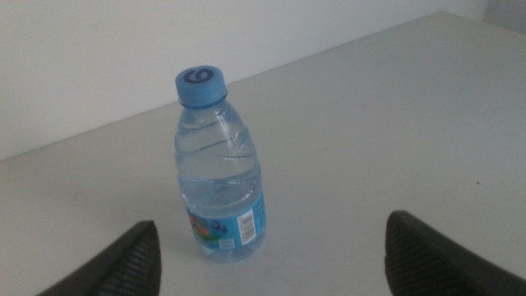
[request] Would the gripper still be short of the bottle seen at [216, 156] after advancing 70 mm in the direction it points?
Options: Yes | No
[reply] Yes
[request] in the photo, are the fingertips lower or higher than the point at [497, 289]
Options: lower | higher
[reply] higher
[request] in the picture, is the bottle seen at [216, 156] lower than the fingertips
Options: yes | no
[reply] no
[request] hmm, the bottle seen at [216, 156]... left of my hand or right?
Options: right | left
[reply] left
